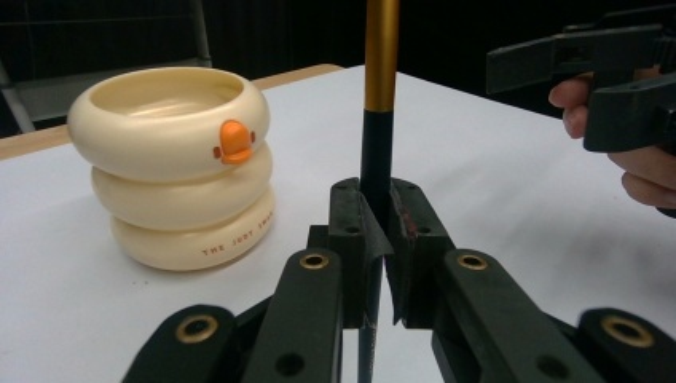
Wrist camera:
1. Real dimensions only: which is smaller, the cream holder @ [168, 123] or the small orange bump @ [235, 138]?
The small orange bump.
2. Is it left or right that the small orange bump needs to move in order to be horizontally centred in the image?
Right.
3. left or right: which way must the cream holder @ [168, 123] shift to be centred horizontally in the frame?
Right.
